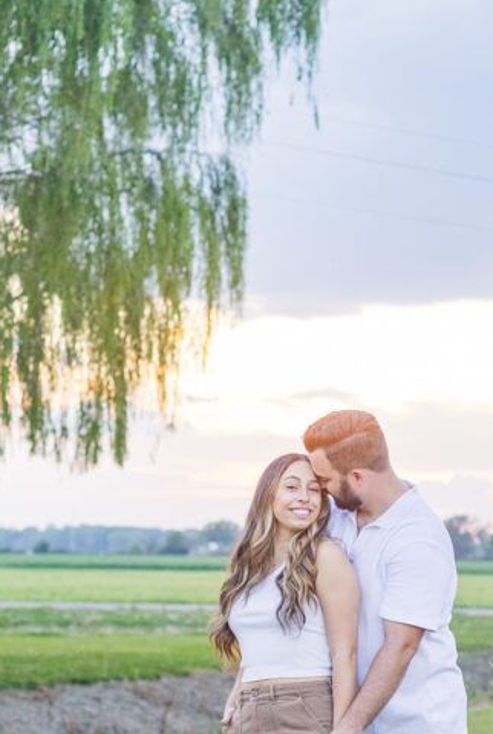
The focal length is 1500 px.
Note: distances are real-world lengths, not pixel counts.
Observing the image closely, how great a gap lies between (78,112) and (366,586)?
887 centimetres

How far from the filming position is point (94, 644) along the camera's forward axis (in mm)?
24009

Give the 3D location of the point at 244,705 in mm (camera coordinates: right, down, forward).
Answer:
(-9, 1131, 4971)

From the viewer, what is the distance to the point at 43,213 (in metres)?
13.5

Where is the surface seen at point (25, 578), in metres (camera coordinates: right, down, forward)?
(-9.58, 9.22, 65.59)

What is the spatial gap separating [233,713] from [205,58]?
10.0 metres

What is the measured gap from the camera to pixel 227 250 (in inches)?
570

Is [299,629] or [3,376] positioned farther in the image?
[3,376]

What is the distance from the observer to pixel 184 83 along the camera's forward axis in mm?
14226

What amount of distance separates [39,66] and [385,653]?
9120 millimetres

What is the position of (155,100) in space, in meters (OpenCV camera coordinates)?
(-0.84, -2.48, 14.18)

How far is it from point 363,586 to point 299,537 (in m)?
0.28

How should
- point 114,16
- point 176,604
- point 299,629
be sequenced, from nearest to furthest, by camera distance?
point 299,629, point 114,16, point 176,604

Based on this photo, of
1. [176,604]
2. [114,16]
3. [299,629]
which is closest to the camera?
[299,629]

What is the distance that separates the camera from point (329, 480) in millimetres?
5050

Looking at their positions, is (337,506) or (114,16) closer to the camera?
(337,506)

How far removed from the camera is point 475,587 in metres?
55.6

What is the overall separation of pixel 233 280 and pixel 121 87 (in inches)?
81.1

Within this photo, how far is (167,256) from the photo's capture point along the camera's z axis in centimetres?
1406

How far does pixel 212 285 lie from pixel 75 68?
2.47m

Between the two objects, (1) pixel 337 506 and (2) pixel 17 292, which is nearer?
(1) pixel 337 506

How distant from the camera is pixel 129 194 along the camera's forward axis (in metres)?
14.1

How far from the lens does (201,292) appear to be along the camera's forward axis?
14.4 m
